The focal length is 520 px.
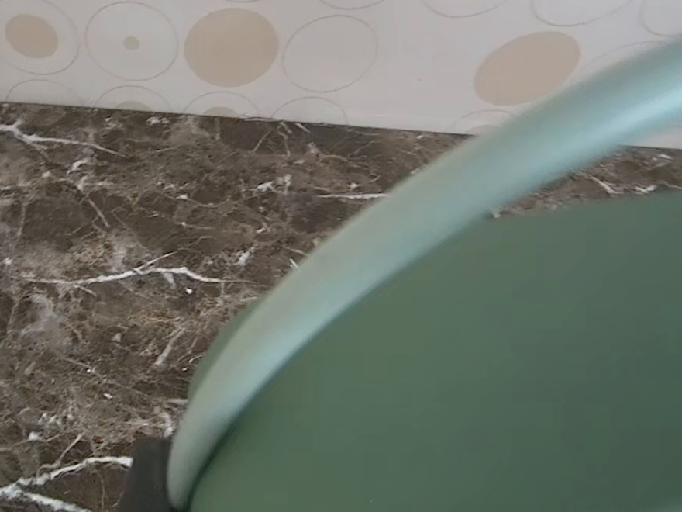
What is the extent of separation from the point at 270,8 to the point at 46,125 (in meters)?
0.29

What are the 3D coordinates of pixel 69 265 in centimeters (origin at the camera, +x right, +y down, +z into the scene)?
(-27.3, 1.4, 48.8)

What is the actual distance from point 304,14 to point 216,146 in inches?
6.83

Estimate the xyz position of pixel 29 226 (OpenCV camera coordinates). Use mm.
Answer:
(-323, -24, 488)

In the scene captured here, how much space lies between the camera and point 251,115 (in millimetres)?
639

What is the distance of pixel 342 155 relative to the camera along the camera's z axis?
65.0cm

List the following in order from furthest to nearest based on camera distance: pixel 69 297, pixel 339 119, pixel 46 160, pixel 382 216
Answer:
1. pixel 339 119
2. pixel 46 160
3. pixel 69 297
4. pixel 382 216

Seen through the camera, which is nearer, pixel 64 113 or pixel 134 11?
pixel 134 11

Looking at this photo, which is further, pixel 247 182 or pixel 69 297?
pixel 247 182

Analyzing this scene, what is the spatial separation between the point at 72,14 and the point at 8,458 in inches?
15.87

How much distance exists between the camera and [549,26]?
0.61m

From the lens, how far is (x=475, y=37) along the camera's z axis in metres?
0.60

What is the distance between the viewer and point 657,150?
79.6cm

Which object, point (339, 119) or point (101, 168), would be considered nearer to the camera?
point (101, 168)

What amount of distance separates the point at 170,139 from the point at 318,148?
0.590 feet

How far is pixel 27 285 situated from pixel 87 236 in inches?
3.03

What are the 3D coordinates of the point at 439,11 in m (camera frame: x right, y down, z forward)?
(0.097, -0.236, 0.561)

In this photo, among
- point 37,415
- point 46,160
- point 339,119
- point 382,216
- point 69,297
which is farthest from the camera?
point 339,119

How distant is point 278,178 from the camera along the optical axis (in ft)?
2.00

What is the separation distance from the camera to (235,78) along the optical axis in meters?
0.59

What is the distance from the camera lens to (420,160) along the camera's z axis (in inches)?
26.83

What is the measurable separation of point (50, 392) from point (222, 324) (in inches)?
6.70

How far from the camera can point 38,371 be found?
0.44 metres
